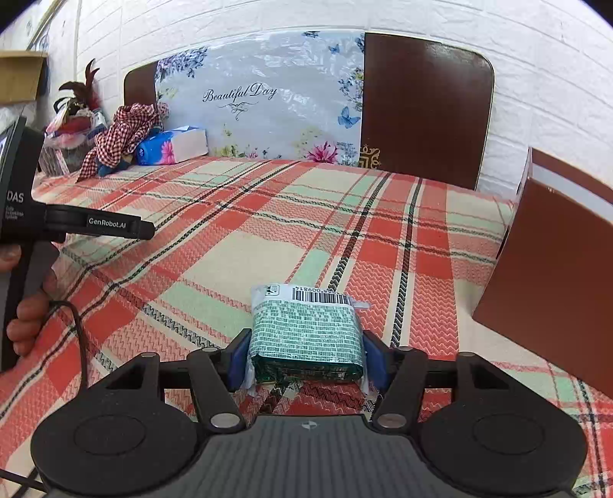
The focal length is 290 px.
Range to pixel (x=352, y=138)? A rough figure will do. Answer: approx. 44 cm
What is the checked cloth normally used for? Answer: Covering a table
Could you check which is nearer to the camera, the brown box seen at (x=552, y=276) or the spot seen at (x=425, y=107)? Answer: the brown box
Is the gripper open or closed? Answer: The gripper is partly open, with its jaws on either side of a green and white packet.
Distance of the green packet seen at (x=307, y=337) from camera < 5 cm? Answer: no
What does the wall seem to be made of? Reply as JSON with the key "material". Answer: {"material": "white-painted brick or block"}
